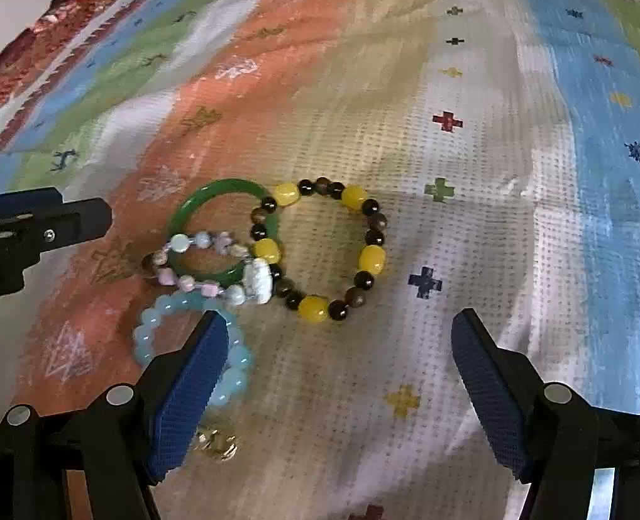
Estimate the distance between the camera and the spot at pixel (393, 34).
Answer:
About 29.9 centimeters
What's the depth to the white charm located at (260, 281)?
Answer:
About 19.0 centimeters
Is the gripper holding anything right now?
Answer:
No, its jaws are open and there is nothing between them being gripped.
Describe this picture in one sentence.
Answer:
Several bracelets, most of them beaded, lie in an overlapping group on a colorful striped cloth, with black gripper parts reaching in from the edges.
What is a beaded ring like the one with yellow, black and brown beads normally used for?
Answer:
It is normally worn around the wrist as jewelry.
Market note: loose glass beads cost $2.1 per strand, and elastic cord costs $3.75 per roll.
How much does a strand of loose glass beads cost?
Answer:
$2.1 per strand
